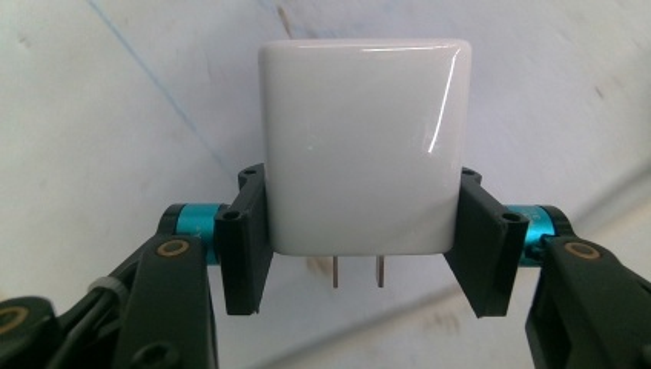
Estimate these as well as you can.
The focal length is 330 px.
From where the camera stands, is the spot at pixel x=122, y=159 or the spot at pixel x=421, y=179 closer?
spot at pixel x=421, y=179
From where this photo was taken, how far away is the spot at pixel x=321, y=262, in centimeters? Leave out the unit.
16.1
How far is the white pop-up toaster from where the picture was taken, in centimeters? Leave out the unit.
No white pop-up toaster in this image
Give the pixel coordinates of the white plug adapter.
x=364, y=145
